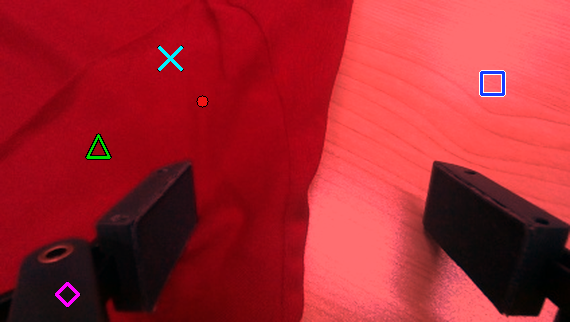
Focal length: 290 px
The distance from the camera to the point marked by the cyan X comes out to 133 mm.
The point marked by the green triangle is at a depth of 106 mm.
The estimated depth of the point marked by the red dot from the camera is 119 mm.
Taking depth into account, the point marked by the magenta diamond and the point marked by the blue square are 168 mm apart.
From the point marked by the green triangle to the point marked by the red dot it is 41 mm.
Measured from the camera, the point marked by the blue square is 134 mm away.
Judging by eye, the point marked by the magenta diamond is 48 mm from the camera.
